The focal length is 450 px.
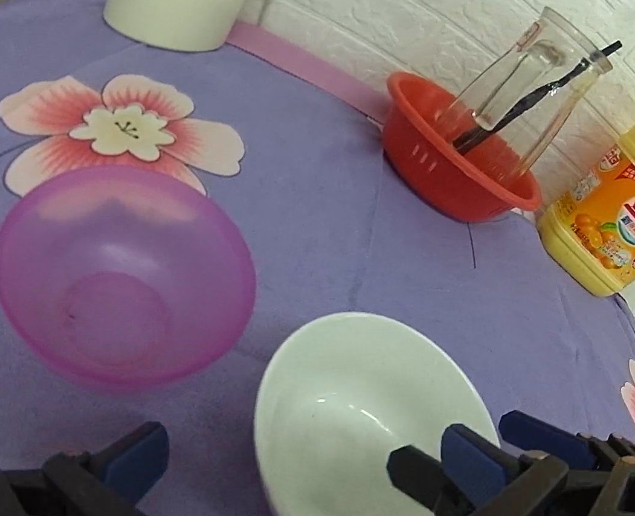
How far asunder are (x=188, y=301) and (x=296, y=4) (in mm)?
402

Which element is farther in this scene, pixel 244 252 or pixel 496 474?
pixel 244 252

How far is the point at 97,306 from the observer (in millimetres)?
180

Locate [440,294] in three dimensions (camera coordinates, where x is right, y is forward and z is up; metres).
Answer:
(0.089, 0.318, -0.025)

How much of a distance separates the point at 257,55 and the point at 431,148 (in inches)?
8.18

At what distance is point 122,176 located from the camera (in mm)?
180

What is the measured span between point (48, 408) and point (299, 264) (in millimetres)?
160

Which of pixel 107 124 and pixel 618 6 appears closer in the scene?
pixel 107 124

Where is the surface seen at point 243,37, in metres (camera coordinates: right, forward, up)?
(-0.078, 0.441, 0.240)

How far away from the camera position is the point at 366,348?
0.603 ft

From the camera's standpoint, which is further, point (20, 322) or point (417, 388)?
point (417, 388)

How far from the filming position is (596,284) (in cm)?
48.9

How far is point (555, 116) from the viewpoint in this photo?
35.5cm

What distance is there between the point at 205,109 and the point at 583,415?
39.7cm

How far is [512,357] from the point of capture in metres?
0.318

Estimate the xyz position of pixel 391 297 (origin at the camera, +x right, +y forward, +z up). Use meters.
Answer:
(0.048, 0.286, -0.025)

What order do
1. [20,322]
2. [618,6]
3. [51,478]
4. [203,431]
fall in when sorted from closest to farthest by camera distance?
[51,478] → [20,322] → [203,431] → [618,6]

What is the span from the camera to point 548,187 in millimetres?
547

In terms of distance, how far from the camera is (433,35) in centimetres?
45.2

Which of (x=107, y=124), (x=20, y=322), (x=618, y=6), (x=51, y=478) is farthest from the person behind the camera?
(x=618, y=6)

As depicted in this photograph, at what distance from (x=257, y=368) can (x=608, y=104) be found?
1.728 feet

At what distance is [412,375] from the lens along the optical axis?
19.0 centimetres

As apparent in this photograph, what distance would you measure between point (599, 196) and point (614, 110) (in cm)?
13.1
